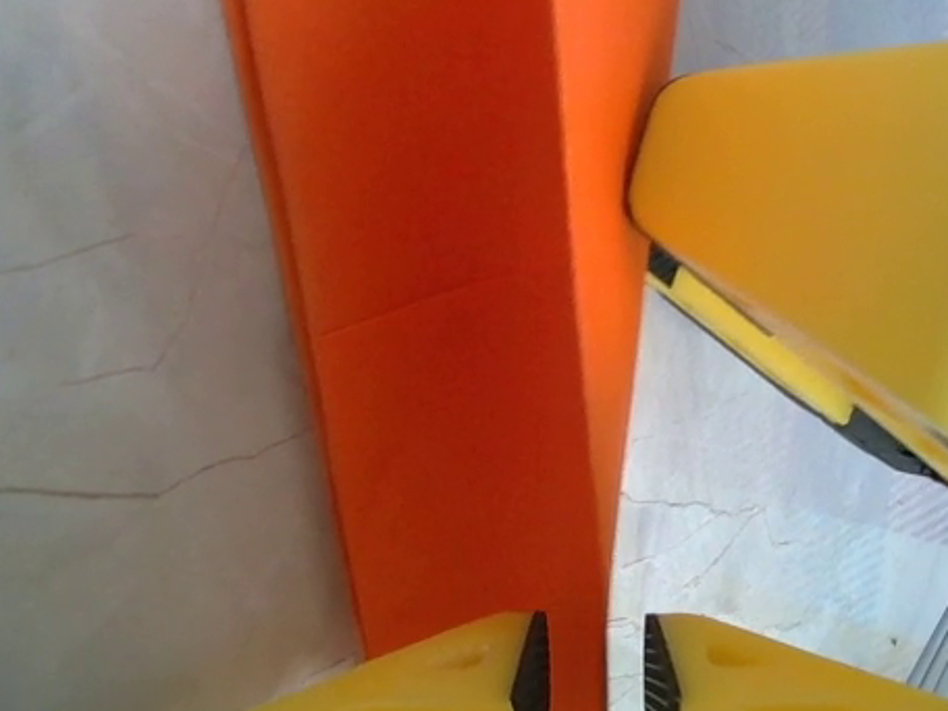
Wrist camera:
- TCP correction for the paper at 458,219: Left by 1.2 centimetres / up by 5.1 centimetres.
